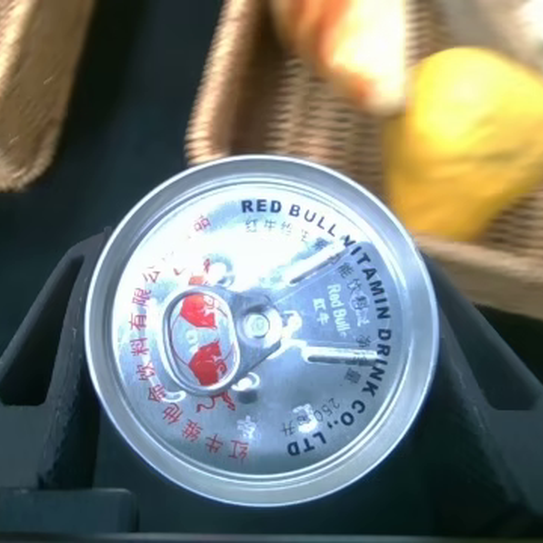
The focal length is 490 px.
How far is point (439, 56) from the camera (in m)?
0.194
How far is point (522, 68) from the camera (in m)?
0.188
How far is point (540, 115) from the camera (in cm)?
18.2
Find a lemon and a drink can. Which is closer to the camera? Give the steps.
Lemon: at (478, 139), depth ≈ 18.2 cm
Drink can: at (261, 350), depth ≈ 9.1 cm
Comparison: 9.1 < 18.2
Closer: drink can
